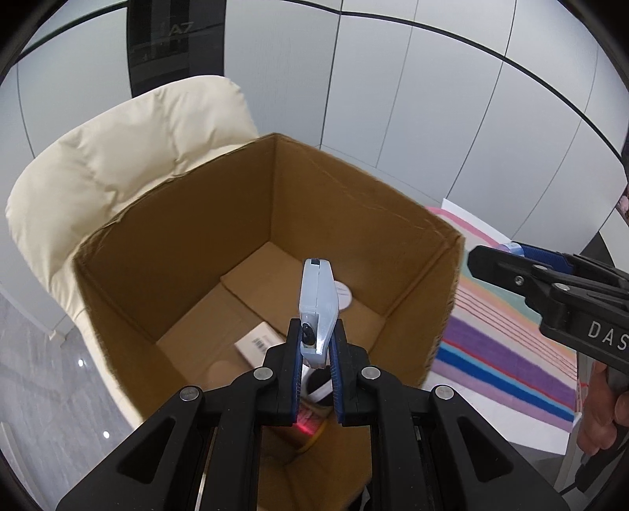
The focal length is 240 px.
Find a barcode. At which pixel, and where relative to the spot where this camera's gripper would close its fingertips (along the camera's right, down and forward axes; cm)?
[258,343], offset (-6.8, 6.3, 15.7)

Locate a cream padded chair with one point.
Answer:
[117,156]

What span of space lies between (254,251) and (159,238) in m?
0.213

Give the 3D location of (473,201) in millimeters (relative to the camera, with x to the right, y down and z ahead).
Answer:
(885, -354, 1087)

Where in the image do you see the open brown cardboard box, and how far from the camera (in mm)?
[274, 244], 450 mm

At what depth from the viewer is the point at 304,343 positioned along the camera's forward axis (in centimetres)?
9.8

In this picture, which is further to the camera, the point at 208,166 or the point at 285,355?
the point at 208,166

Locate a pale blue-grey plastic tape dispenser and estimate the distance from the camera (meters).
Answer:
(317, 302), 0.108 meters

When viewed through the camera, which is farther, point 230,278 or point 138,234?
point 230,278

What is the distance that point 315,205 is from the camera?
13.16 inches

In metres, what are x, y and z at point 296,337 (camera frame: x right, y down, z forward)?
(-0.007, 0.031, 0.099)

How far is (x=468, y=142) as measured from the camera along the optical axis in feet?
2.981

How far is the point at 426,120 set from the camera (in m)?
0.983

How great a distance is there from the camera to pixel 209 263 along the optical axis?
0.333 m

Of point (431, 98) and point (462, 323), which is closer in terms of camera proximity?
point (462, 323)

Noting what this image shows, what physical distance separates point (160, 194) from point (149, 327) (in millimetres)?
192

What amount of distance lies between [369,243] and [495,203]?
1.170 meters

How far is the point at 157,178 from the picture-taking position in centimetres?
35.5

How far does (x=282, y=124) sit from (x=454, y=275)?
123.4 cm

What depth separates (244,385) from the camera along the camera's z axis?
0.070 metres

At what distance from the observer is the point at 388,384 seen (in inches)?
2.73
